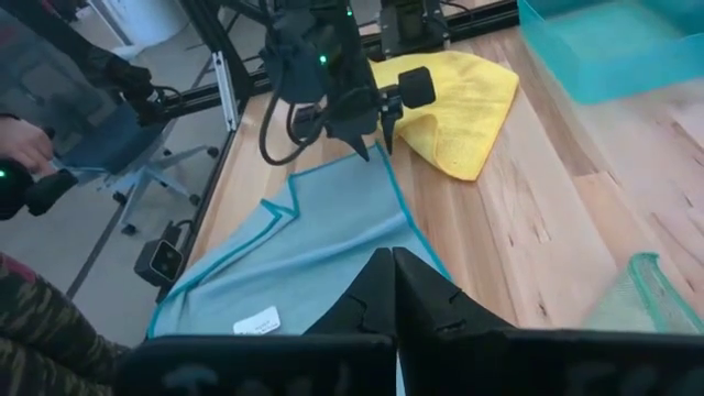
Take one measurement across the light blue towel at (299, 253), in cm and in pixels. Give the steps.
Real size ≈ 32.0 cm
Endpoints: (157, 307), (408, 212)
Apparent size = √((408 - 157)² + (307 - 212)²) = 268 px
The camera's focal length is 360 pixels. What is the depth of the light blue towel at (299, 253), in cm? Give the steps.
Depth = focal length · real size / apparent size = 360 · 32.0 / 268 = 43.0 cm
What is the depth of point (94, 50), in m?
0.67
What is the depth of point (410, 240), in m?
0.41
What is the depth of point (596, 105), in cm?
45.7
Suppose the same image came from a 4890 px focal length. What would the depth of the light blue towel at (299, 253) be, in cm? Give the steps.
Depth = focal length · real size / apparent size = 4890 · 32.0 / 268 = 583.9 cm
